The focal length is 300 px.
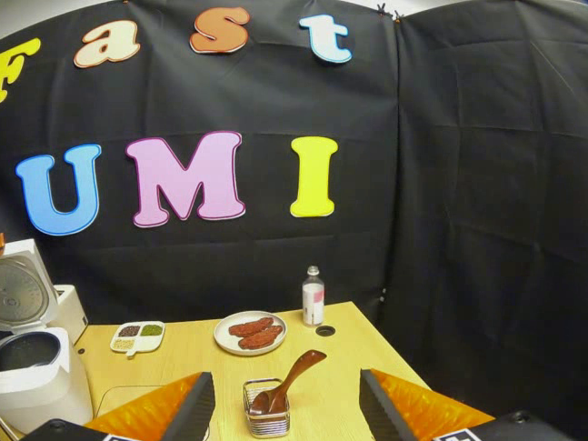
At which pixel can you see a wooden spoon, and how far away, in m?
(296,372), 0.420 m

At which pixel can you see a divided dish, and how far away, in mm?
[137, 335], 707 mm

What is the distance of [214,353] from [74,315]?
0.486 metres

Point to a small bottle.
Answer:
(313, 295)

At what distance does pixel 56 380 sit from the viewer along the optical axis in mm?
297

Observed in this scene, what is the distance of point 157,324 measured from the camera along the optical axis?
776 millimetres

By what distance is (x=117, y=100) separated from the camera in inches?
29.43

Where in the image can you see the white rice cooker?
(33, 385)

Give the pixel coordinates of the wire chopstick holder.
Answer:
(267,420)

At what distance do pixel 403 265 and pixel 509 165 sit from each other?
22.86 inches

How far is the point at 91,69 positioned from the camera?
683 mm

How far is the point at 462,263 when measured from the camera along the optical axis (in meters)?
0.837

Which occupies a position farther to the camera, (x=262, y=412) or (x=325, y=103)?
(x=325, y=103)

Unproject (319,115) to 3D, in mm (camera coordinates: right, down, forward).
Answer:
(90, -413, 954)

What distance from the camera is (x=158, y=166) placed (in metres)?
0.832

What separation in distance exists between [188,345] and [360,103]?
3.534ft

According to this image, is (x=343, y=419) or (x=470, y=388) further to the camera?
(x=470, y=388)

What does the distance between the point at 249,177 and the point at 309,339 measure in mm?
581

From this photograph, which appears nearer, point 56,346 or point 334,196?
point 56,346

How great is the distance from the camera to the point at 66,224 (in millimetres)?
754

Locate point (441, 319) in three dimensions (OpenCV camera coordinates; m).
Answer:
(0.528, 0.385, 0.884)

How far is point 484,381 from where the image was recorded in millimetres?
680
